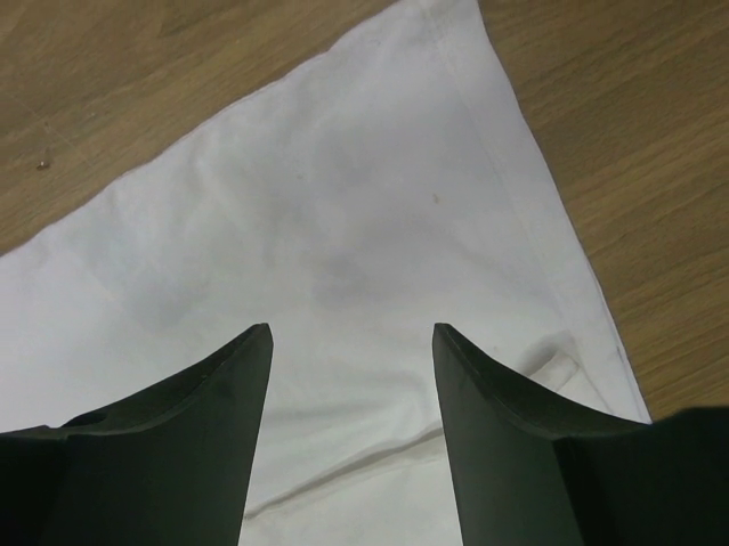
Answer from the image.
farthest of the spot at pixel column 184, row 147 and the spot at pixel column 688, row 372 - the spot at pixel column 688, row 372
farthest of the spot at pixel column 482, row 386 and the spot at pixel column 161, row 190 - the spot at pixel column 161, row 190
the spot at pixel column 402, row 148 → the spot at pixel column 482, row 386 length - 137 mm
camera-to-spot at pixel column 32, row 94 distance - 191 mm
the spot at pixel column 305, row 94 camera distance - 194 mm
